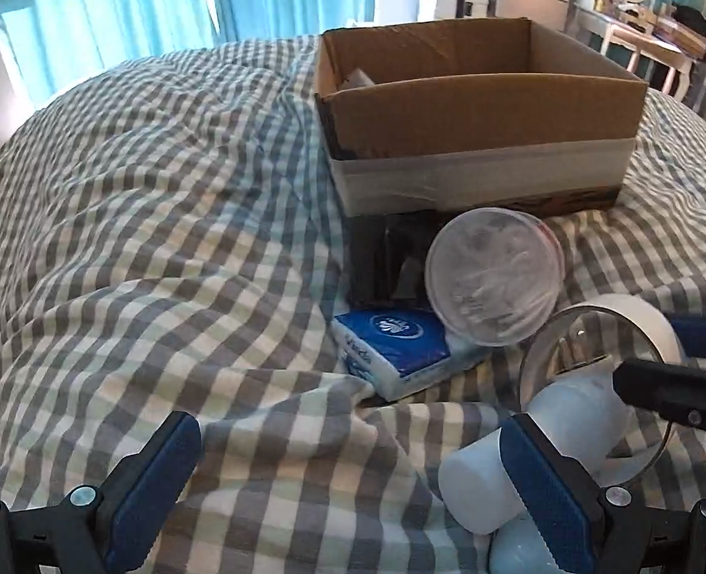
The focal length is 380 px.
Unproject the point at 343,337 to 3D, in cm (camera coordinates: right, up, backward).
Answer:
(-0.4, -2.4, -18.0)

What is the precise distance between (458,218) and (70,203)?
0.27 meters

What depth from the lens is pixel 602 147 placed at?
205 mm

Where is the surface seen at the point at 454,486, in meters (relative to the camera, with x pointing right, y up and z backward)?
(0.036, -0.069, -0.117)

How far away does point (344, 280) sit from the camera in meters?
0.23

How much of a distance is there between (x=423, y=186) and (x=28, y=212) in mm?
366

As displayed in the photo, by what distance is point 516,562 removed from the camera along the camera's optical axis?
0.10m

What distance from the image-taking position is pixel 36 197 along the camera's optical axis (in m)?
0.28

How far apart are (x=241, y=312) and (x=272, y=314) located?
0.63 inches

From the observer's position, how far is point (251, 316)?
0.17 m

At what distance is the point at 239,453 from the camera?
110 mm

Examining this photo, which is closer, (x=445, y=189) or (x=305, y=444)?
(x=305, y=444)

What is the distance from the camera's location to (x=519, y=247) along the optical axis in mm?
153

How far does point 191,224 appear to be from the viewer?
21.4 centimetres

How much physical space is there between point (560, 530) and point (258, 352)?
133 mm

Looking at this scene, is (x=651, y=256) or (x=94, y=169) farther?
(x=94, y=169)

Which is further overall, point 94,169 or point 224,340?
point 94,169

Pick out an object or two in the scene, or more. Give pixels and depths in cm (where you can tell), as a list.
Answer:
- open cardboard box [481,113]: 18.7 cm
- dressing table [645,40]
- bed [115,256]: 18.0 cm
